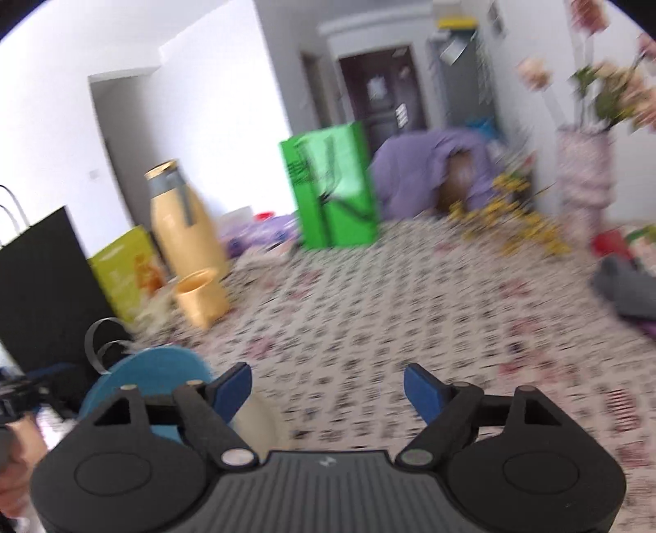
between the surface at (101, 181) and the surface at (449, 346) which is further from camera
the surface at (101, 181)

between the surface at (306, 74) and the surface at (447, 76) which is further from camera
the surface at (306, 74)

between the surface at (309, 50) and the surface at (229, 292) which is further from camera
the surface at (309, 50)

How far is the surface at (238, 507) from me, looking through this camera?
roughly 4 cm

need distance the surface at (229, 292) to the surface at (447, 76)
roughly 291 cm

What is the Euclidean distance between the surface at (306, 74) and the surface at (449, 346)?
roughly 375 cm

